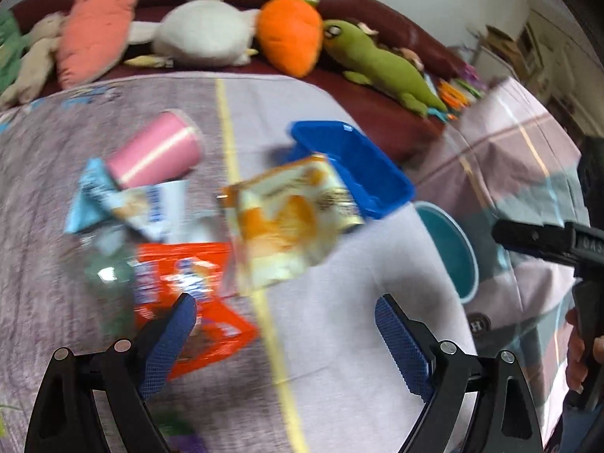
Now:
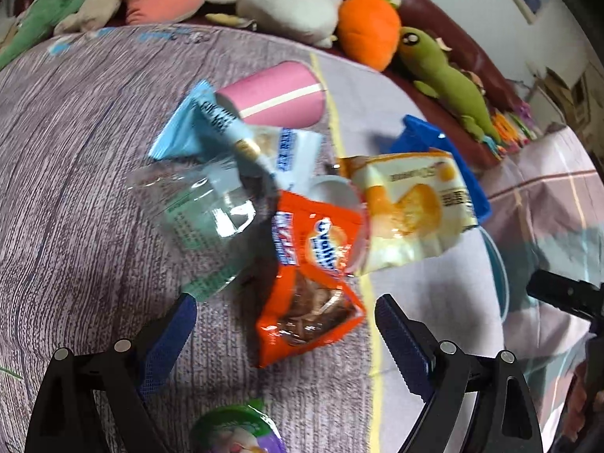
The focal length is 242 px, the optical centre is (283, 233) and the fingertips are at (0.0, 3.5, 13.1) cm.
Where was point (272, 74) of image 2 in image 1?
[145, 133]
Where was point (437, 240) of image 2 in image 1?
[318, 247]
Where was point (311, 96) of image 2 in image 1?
[180, 143]
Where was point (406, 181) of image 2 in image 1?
[281, 196]
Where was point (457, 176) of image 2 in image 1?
[329, 178]
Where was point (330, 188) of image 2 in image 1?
[207, 222]
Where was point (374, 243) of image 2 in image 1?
[254, 264]
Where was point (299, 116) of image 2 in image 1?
[176, 163]
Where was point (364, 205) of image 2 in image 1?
[233, 233]
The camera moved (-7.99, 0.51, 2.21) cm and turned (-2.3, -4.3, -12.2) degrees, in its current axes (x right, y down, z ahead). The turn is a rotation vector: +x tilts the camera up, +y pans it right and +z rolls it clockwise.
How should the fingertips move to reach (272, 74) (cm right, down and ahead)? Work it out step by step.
Same point in image 1: (145, 133)
Lens distortion: too large to triangulate
Depth by eye ≈ 16.3 cm
Right of the camera ≈ -0.9 cm
Down from the camera ≈ -12.7 cm
Offset = (right, down, depth) - fingertips = (-0.9, -12.7, 16.3) - (0.0, 3.5, 13.1) = (-0.9, -16.2, 3.2) cm
Between the fingers? no
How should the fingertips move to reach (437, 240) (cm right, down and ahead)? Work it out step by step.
Same point in image 1: (318, 247)
Lens distortion: too large to triangulate
Depth by eye ≈ 15.9 cm
Right of the camera ≈ 11.8 cm
Down from the camera ≈ 0.6 cm
Offset = (right, down, depth) - fingertips = (11.8, 0.6, 15.9) - (0.0, 3.5, 13.1) = (11.8, -2.9, 2.8) cm
Between the fingers? no
